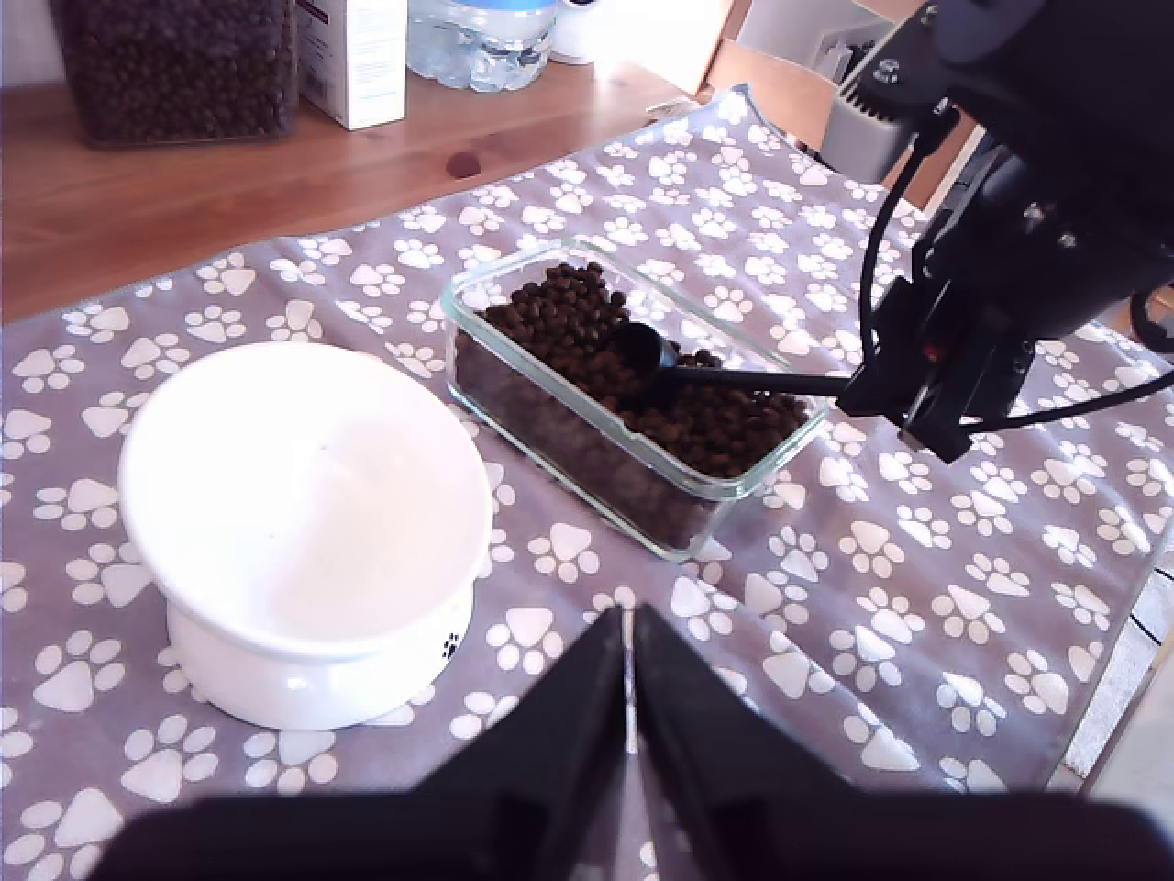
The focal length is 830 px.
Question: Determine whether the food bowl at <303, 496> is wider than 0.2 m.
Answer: No.

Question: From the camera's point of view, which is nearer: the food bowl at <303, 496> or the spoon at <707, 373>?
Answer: food bowl

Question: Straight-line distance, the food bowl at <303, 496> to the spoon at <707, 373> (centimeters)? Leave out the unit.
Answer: 20.5

